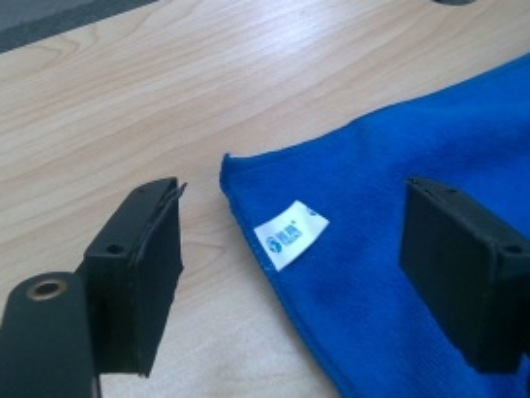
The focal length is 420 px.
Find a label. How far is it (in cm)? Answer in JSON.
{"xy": [292, 233], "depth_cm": 19.0}
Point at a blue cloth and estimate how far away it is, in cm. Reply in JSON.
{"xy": [513, 175], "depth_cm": 20.8}
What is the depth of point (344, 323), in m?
0.172
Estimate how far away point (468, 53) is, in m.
0.262
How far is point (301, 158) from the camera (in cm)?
21.5
